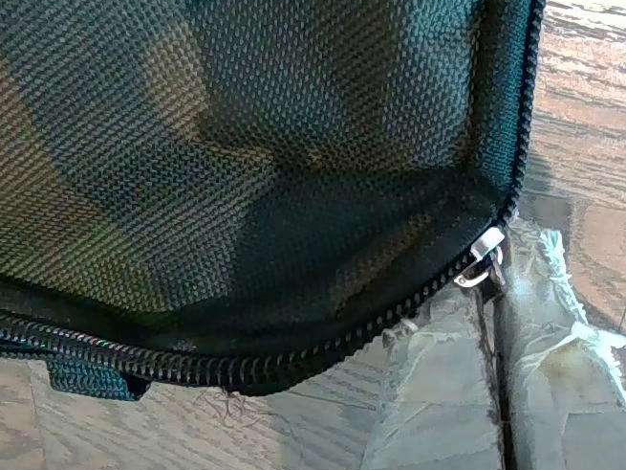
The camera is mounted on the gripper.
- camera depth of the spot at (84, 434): 35.6 centimetres
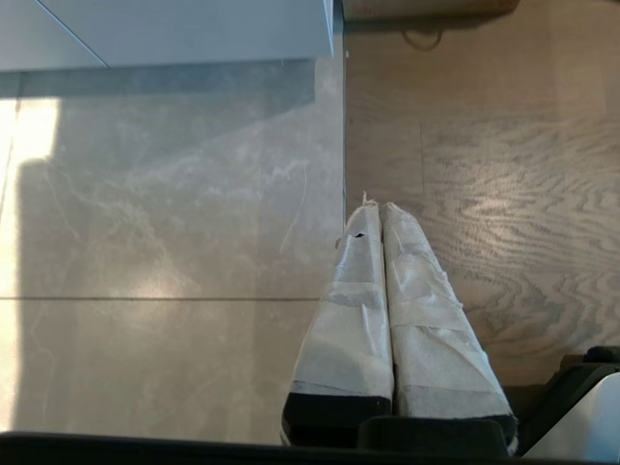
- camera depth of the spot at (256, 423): 62.5 centimetres
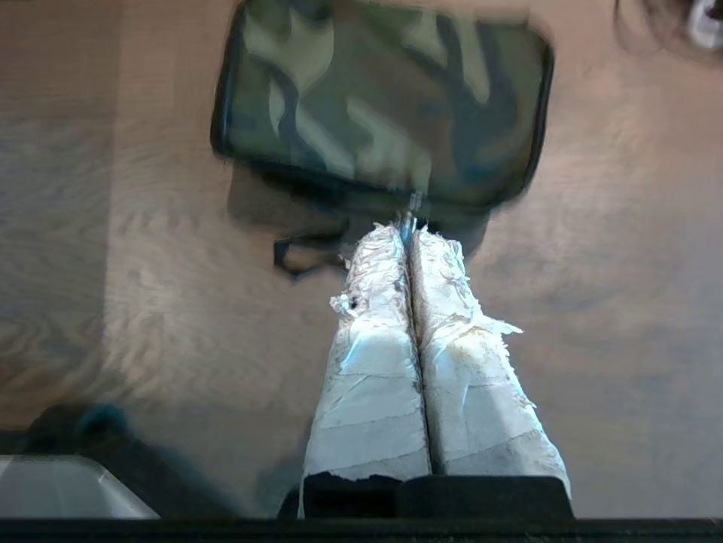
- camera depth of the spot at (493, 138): 46.0 centimetres
